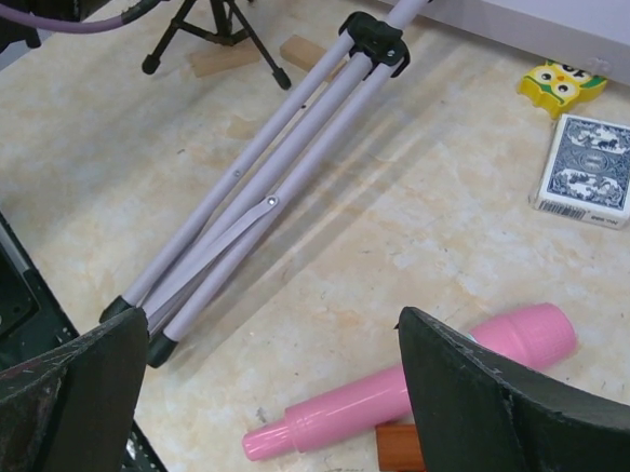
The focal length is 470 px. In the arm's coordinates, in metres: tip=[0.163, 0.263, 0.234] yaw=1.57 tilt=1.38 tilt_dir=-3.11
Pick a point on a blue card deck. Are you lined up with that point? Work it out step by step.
Blue card deck: at (586, 191)
Where the gripper would land, going straight down: (326, 420)
Gap right in the image ≈ 0.213 m
Gap up in the image ≈ 0.166 m
Image right, in the arm's axes = (cos(yaw), sin(yaw)) = (cos(1.57), sin(1.57)) = (0.001, 1.000)
Image up, in the arm's axes = (-sin(yaw), cos(yaw)) = (-1.000, 0.001)
Move = gap right × image right + gap up × image up = 0.213 × (0.001, 1.000) + 0.166 × (-1.000, 0.001) = (-0.166, 0.213) m
Goal = tip + move = (0.163, 0.263) + (-0.166, 0.213) = (-0.003, 0.476) m
Length of the move = √((-0.166)² + 0.213²) = 0.270 m
Lined up (within 0.02 m)? 0.270 ≥ 0.02, so no
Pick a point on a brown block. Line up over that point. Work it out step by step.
Brown block: at (398, 436)
Where the gripper would land, going straight down: (326, 420)
Gap right in the image ≈ 0.047 m
Gap up in the image ≈ -0.011 m
Image right, in the arm's axes = (cos(yaw), sin(yaw)) = (cos(1.57), sin(1.57)) = (0.001, 1.000)
Image up, in the arm's axes = (-sin(yaw), cos(yaw)) = (-1.000, 0.001)
Move = gap right × image right + gap up × image up = 0.047 × (0.001, 1.000) + (-0.011) × (-1.000, 0.001) = (0.011, 0.047) m
Goal = tip + move = (0.163, 0.263) + (0.011, 0.047) = (0.174, 0.310) m
Length of the move = √(0.011² + 0.047²) = 0.048 m
Lined up to begin with (within 0.02 m)? 0.048 ≥ 0.02, so no
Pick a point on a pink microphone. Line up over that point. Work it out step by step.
Pink microphone: at (528, 334)
Where the gripper would land, going straight down: (326, 420)
Gap right in the image ≈ 0.136 m
Gap up in the image ≈ 0.047 m
Image right, in the arm's axes = (cos(yaw), sin(yaw)) = (cos(1.57), sin(1.57)) = (0.001, 1.000)
Image up, in the arm's axes = (-sin(yaw), cos(yaw)) = (-1.000, 0.001)
Move = gap right × image right + gap up × image up = 0.136 × (0.001, 1.000) + 0.047 × (-1.000, 0.001) = (-0.047, 0.136) m
Goal = tip + move = (0.163, 0.263) + (-0.047, 0.136) = (0.116, 0.399) m
Length of the move = √((-0.047)² + 0.136²) = 0.144 m
Lined up to begin with (within 0.02 m)? 0.144 ≥ 0.02, so no
